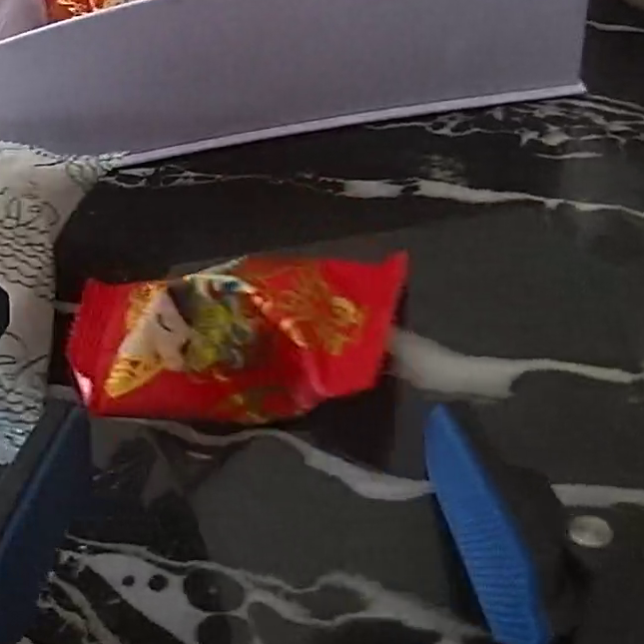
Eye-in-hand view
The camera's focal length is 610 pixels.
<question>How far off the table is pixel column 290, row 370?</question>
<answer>1.7 centimetres</answer>
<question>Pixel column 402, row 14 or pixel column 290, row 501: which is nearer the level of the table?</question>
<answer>pixel column 290, row 501</answer>
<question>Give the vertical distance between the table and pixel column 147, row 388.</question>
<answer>2.3 centimetres</answer>
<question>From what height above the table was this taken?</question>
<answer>13.3 centimetres</answer>
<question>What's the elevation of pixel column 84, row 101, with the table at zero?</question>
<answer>3.1 centimetres</answer>
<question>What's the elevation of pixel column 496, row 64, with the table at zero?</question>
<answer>1.6 centimetres</answer>
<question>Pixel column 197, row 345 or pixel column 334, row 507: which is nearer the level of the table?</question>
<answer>pixel column 334, row 507</answer>
